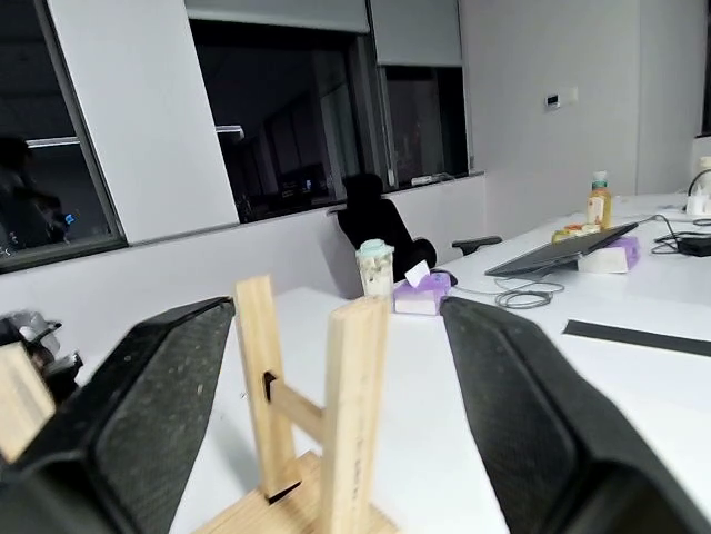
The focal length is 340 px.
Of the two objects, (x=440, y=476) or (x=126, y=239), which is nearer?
(x=440, y=476)

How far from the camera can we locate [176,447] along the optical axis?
0.069m

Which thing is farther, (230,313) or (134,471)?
(230,313)

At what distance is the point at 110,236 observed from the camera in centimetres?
140.8

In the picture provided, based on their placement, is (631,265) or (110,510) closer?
(110,510)

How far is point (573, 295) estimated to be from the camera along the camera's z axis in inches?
27.60

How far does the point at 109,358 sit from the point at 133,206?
5.090ft

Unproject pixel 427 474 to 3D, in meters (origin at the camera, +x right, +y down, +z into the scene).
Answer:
(0.084, 0.195, 0.352)

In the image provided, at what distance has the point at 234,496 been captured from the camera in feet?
1.190

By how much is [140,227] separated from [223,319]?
152.5 cm

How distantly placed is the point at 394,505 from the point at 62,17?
5.841 ft

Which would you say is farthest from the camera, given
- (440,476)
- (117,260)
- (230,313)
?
(117,260)

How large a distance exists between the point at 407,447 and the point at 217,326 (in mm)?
363

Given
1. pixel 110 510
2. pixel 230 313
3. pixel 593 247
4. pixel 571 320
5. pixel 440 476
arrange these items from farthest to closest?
pixel 593 247
pixel 571 320
pixel 440 476
pixel 230 313
pixel 110 510

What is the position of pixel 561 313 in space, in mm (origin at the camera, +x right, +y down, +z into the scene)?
(406, 49, 636)

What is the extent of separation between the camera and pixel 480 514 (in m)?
0.303

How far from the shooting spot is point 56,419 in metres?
0.055

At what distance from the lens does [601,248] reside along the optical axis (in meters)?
0.774

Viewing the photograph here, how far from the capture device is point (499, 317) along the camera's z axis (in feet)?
0.248

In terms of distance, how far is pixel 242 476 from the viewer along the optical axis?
15.35 inches

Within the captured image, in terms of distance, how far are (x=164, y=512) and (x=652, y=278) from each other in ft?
3.096

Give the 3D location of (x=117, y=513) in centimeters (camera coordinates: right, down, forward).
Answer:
(-3.8, 3.8, 5.6)

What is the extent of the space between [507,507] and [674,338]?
627mm
